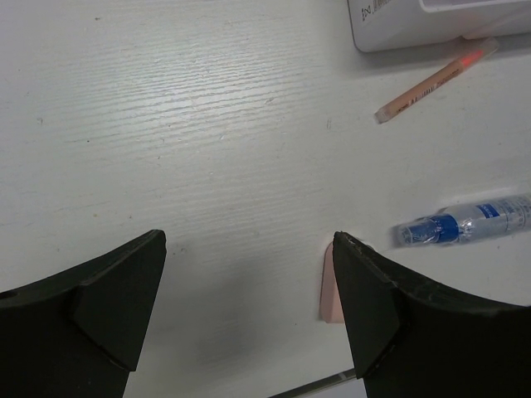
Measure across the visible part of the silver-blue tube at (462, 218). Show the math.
Real size ≈ 3.2 cm
Edge pixels: (460, 204), (467, 243)
Size in pixels = √((467 - 460)² + (243 - 204)²) = 40 px
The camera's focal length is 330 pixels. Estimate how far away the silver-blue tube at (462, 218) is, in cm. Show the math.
Depth = focal length × real size / size in pixels = 330 × 3.2 / 40 = 26.4 cm
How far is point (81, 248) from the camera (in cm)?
21.7
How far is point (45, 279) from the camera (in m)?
0.089
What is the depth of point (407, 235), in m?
0.253
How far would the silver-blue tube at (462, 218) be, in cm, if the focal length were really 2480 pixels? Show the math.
Depth = focal length × real size / size in pixels = 2480 × 3.2 / 40 = 198.4 cm
